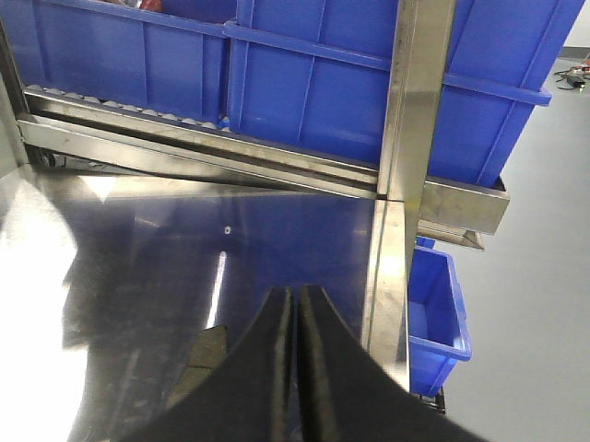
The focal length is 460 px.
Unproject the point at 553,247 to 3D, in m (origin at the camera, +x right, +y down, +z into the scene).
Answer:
(1.002, 0.162, 1.785)

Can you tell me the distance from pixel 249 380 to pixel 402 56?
1.776 feet

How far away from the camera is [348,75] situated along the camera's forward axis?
66.8 centimetres

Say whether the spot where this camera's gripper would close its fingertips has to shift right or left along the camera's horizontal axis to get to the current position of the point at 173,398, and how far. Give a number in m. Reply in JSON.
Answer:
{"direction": "left", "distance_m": 0.097}

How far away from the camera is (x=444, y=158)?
70.7 centimetres

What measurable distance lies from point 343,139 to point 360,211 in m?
0.147

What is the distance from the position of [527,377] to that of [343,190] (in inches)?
36.93

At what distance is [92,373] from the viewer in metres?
0.398

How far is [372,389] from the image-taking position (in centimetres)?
7.2

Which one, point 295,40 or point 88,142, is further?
point 88,142

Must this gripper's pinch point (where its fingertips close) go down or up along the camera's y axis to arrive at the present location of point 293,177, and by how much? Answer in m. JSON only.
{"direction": "up", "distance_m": 0.074}

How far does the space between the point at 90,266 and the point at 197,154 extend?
25.4 centimetres

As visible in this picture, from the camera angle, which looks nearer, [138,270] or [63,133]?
[138,270]

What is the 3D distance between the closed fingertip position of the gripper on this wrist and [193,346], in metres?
0.335

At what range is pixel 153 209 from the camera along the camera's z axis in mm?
627

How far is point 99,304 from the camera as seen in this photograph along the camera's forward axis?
0.468 m

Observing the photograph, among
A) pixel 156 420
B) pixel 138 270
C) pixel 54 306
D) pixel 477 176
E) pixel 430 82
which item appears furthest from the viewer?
pixel 477 176

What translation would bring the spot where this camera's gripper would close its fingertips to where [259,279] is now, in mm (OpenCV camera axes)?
(-40, 52, 387)

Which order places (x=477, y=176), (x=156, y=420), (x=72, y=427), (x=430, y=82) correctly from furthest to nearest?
(x=477, y=176) → (x=430, y=82) → (x=72, y=427) → (x=156, y=420)

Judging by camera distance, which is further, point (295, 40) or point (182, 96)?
point (182, 96)

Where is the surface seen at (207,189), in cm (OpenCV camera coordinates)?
(-12.9, -2.4, 67.8)

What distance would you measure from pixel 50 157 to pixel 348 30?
52.8 cm

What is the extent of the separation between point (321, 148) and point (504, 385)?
912 millimetres

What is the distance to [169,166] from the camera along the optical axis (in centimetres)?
71.0

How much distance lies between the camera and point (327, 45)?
656 mm

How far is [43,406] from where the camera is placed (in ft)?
1.213

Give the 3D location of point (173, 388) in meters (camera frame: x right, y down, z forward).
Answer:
(-0.102, 0.154, 0.386)
